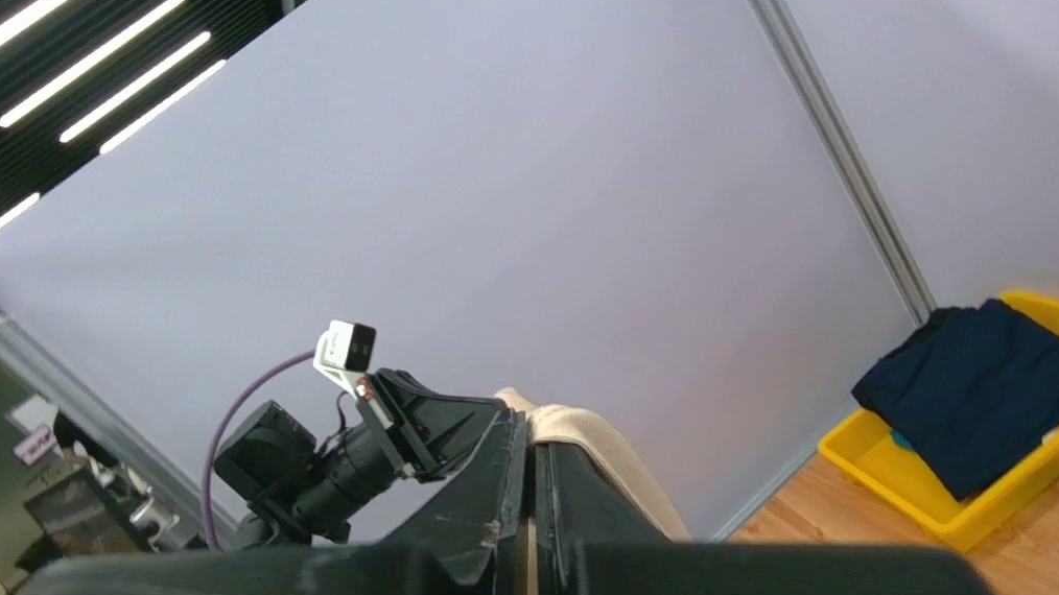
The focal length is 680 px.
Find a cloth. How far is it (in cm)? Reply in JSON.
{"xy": [986, 383], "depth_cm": 85.9}
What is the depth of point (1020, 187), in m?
0.848
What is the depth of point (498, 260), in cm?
91.0
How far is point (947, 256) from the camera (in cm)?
104.4
